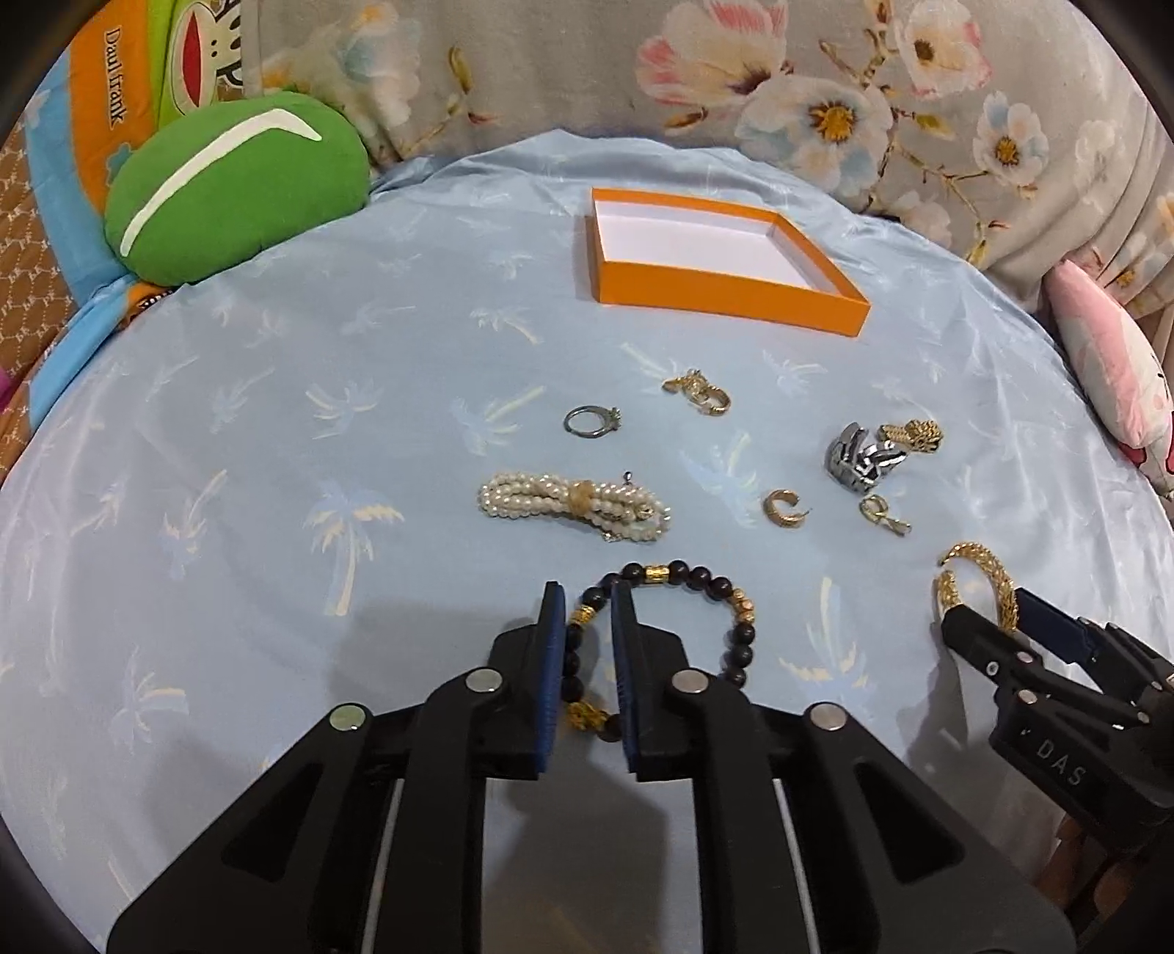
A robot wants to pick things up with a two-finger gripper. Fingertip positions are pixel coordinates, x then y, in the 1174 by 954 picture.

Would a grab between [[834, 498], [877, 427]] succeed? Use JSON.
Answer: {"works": true}

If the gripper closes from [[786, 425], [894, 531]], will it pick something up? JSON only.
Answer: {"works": false, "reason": "slips"}

